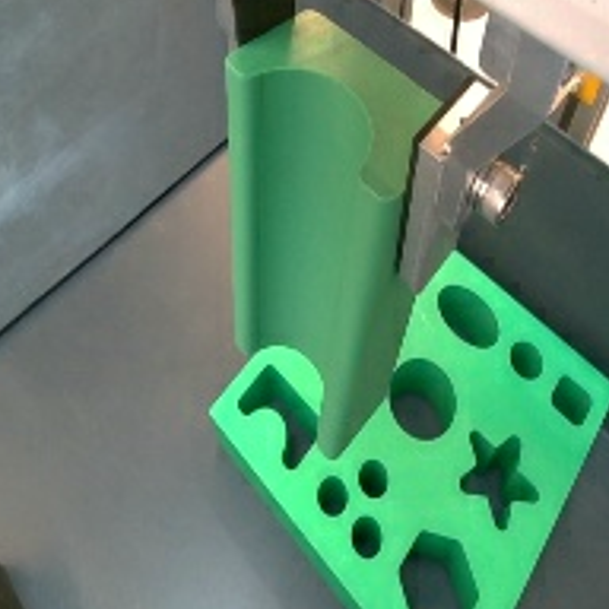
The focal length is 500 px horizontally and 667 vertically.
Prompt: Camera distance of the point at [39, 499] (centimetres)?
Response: Approximately 41.4cm.

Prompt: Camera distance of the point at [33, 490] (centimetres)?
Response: Approximately 41.8cm.

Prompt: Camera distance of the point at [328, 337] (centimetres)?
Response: Approximately 17.7cm.

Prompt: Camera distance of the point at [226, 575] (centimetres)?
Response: Approximately 38.8cm.

